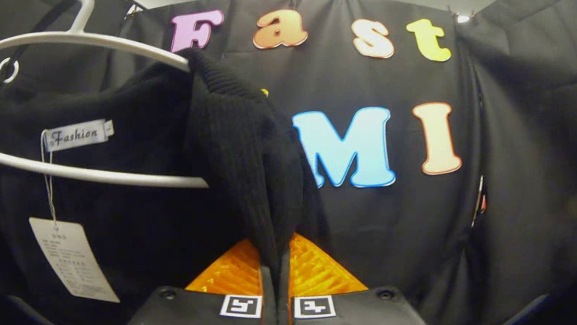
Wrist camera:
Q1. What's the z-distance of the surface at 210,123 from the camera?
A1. 111 mm.

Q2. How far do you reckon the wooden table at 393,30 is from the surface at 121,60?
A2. Not in this picture.

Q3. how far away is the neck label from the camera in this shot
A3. 105 mm.

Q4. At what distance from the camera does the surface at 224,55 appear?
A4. 882 mm.

